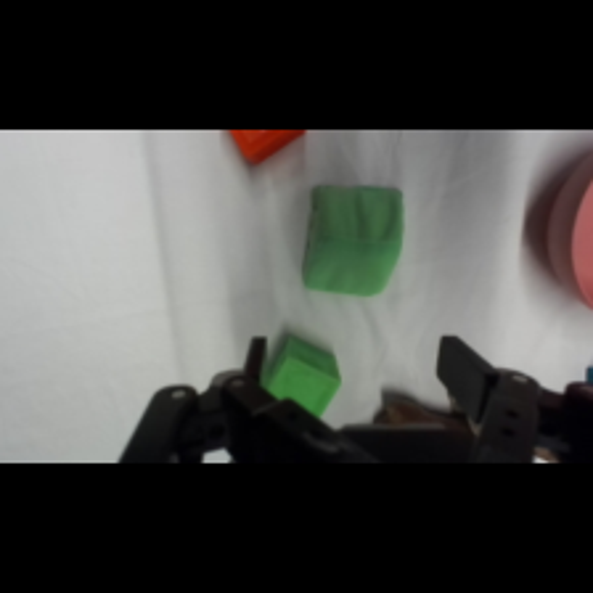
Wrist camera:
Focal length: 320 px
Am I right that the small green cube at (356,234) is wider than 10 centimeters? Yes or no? No.
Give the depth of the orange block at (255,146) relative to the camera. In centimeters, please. 24.2 centimeters.
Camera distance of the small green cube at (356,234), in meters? 0.268 meters.
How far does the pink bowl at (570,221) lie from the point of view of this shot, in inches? 9.7 inches.
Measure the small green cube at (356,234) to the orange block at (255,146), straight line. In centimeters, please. 10.4 centimeters.
